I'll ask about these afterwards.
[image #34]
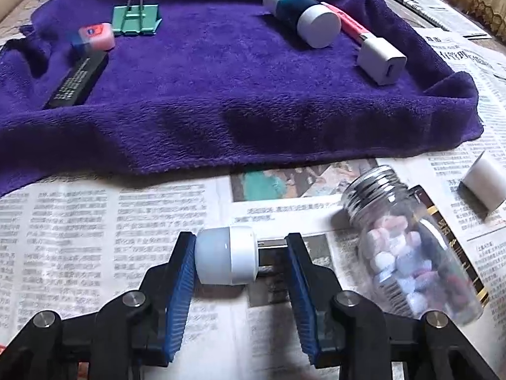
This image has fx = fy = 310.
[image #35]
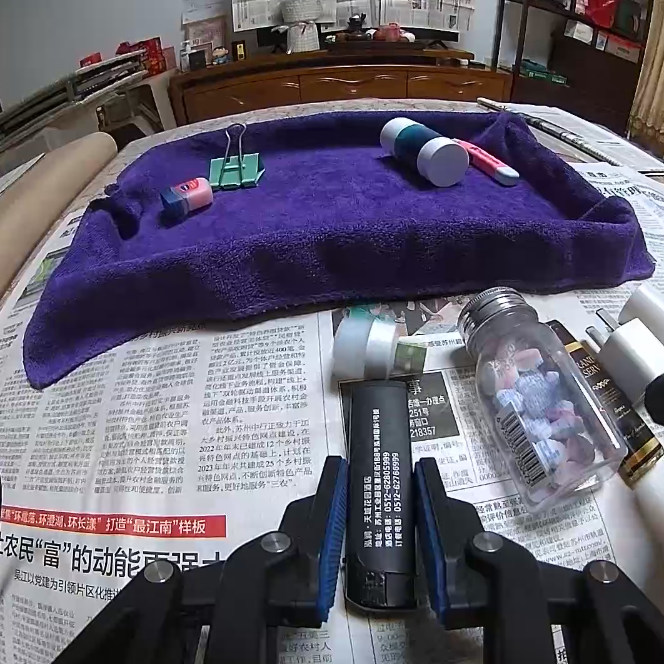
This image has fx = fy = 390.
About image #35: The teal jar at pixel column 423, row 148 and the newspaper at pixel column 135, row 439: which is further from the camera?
The teal jar
